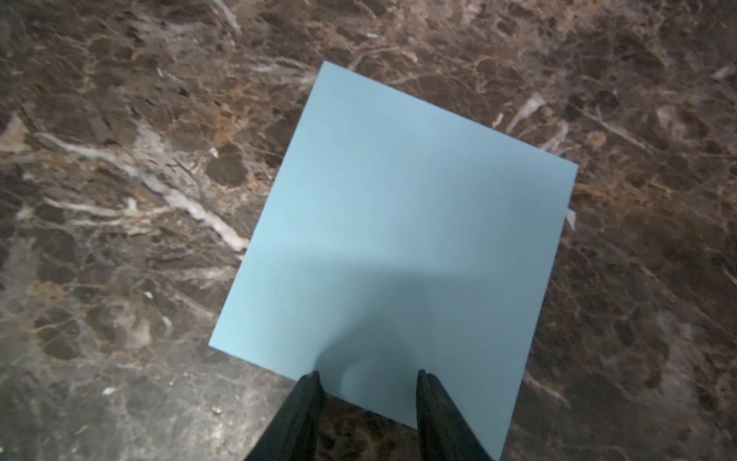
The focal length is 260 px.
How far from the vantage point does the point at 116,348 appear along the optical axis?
0.320ft

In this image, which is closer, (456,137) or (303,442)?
(303,442)

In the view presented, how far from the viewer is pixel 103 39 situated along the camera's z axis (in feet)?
0.357

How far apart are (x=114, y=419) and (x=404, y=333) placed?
0.112 metres

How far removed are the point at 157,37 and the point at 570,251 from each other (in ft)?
0.647

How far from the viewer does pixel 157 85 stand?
0.355 ft

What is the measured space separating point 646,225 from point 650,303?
3.2 cm

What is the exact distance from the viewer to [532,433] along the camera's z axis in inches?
4.05

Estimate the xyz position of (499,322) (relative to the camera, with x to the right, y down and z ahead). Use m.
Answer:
(0.056, 0.033, 0.107)

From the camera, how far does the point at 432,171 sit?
111mm

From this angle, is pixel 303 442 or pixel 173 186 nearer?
pixel 303 442

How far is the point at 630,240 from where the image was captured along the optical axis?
0.372ft

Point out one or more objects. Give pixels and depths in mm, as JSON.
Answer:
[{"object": "paper", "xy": [399, 219], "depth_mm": 108}]

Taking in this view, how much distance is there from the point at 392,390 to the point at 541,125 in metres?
0.125

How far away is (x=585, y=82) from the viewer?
0.393 ft

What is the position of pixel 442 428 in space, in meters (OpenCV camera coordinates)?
(0.020, 0.046, 0.067)

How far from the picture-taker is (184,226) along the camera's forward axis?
0.103 metres
